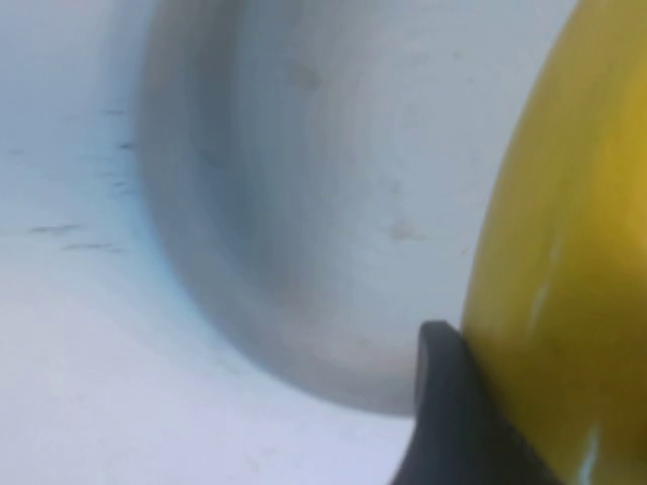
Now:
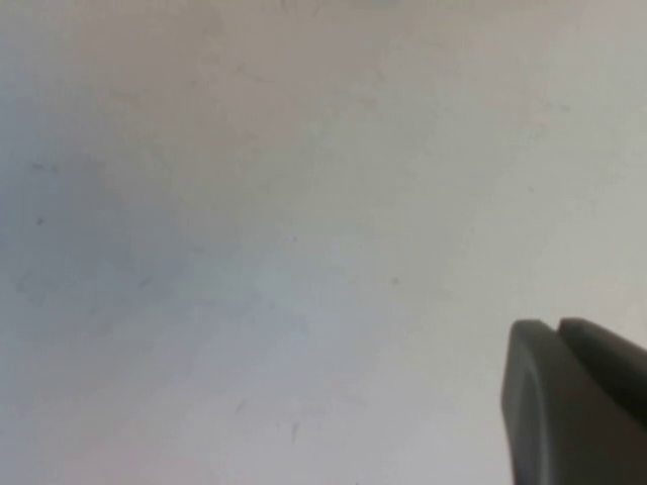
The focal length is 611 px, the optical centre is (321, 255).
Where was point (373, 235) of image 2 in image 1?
out of view
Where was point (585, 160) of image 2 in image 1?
out of view
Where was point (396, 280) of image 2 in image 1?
out of view
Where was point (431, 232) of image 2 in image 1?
out of view
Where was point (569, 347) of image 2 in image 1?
on the gripper
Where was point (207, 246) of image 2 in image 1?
out of view
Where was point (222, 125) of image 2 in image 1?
out of view
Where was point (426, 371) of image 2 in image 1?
out of view
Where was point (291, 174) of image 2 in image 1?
out of view
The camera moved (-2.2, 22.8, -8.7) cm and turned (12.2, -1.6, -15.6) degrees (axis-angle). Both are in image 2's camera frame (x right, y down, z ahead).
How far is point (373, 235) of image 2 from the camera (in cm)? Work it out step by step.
Same point in image 1: out of view, so can't triangulate
Depth by eye ~ 29.2 cm
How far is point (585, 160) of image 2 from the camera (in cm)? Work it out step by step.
Same point in image 1: out of view, so can't triangulate
Depth by eye ~ 29.7 cm
